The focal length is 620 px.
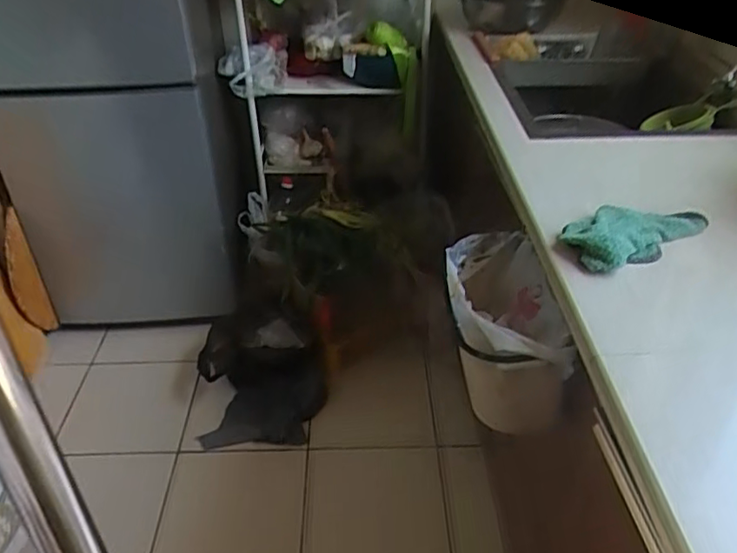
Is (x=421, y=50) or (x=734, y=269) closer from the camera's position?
(x=734, y=269)

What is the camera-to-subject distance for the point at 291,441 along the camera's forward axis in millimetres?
1480

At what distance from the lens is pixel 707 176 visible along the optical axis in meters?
1.021

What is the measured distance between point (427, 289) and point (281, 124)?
714 mm

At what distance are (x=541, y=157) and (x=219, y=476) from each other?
3.203 ft

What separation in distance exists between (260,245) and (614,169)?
98.8 cm

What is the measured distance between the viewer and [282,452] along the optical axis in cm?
141.9

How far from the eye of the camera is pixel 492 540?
125.2cm

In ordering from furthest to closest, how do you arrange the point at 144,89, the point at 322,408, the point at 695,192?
the point at 322,408 > the point at 144,89 > the point at 695,192

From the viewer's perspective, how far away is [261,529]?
136.0 centimetres

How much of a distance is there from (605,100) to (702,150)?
0.496 metres

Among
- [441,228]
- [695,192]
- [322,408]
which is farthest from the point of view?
[441,228]

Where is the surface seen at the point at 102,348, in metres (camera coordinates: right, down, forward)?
(-0.714, 0.193, 1.667)

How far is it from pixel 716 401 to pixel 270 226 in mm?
1264

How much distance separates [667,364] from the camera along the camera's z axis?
0.616 m

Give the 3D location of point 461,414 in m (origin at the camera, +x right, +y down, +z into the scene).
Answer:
(0.223, 0.328, 1.478)

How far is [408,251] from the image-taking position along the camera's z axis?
5.317 feet

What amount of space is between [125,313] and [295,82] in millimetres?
789

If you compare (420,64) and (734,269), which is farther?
(420,64)

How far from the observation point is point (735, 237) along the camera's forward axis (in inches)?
30.36

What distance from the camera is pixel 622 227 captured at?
73.8 cm

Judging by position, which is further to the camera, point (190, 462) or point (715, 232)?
point (190, 462)

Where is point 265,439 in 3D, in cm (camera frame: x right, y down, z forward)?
(-24.1, 38.2, 145.2)
